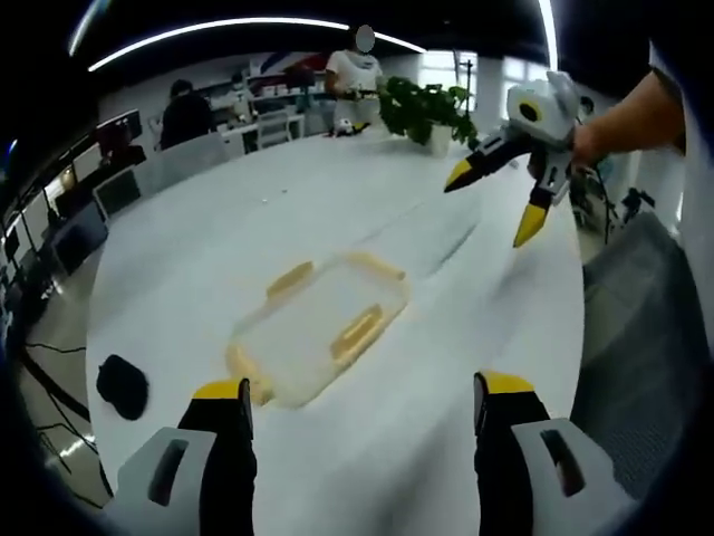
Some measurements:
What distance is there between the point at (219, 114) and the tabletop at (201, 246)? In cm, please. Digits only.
463.9
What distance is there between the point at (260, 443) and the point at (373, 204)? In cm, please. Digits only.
39.3
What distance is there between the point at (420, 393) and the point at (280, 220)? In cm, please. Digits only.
33.5
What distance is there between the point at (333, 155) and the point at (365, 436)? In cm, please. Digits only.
75.4
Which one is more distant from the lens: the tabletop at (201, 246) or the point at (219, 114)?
point at (219, 114)
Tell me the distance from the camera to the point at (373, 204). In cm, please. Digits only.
41.9
